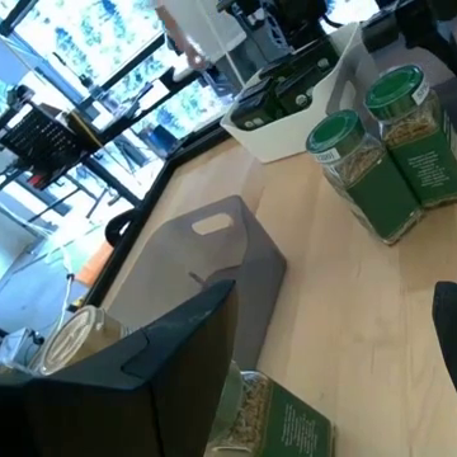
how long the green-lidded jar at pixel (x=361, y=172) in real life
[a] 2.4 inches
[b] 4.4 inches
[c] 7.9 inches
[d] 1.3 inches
[b] 4.4 inches
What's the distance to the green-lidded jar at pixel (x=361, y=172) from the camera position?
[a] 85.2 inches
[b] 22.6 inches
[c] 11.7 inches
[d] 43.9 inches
[c] 11.7 inches
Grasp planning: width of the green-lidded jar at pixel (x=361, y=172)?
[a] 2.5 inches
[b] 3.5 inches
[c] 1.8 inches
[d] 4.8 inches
[c] 1.8 inches
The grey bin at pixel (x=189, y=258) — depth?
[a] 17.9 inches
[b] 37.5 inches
[a] 17.9 inches
